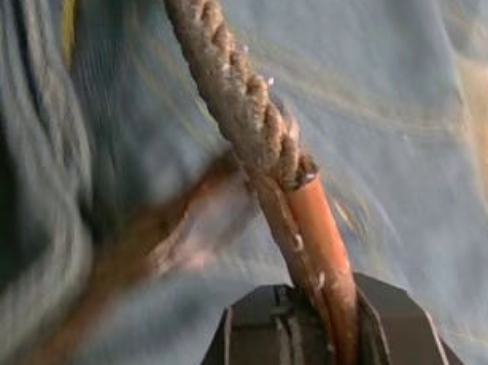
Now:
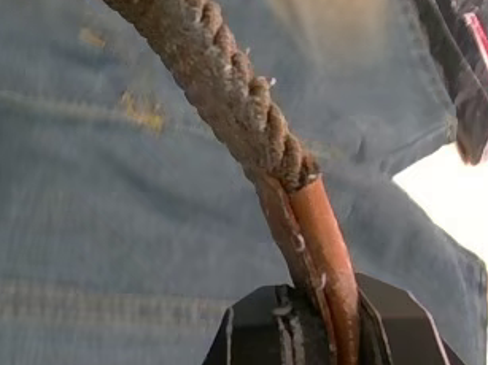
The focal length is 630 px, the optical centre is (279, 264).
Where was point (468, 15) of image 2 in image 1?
out of view
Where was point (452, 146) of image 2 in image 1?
out of view
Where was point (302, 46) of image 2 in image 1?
out of view
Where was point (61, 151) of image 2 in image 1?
hidden
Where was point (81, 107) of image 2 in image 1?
hidden
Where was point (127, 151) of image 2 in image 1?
hidden
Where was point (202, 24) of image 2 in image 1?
moved
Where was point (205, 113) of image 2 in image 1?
on the gripper
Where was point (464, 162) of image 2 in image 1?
out of view
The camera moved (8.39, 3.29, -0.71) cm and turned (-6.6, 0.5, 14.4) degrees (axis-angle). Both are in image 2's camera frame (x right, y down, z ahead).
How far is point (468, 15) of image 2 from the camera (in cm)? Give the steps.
Same point in image 1: out of view, so can't triangulate
Estimated depth ≈ 46.5 cm
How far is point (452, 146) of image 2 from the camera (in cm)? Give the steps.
Same point in image 1: out of view, so can't triangulate
Estimated depth ≈ 48.5 cm
